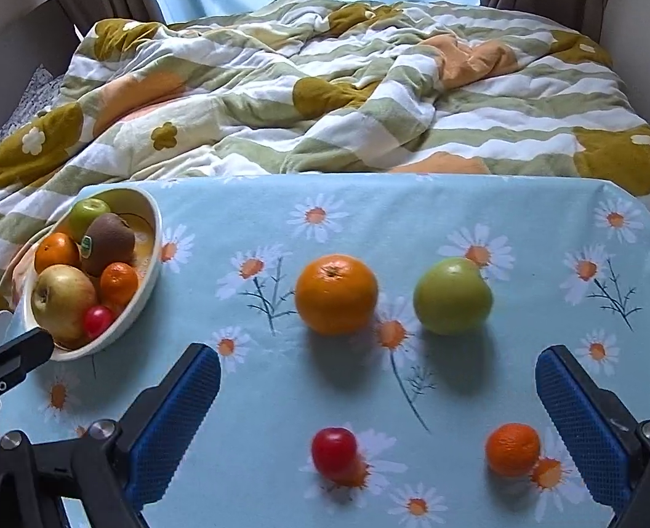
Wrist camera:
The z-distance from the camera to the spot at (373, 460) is 0.228 metres.
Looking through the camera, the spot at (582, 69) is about 0.662 metres away.
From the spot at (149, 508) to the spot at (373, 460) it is 0.181 metres.
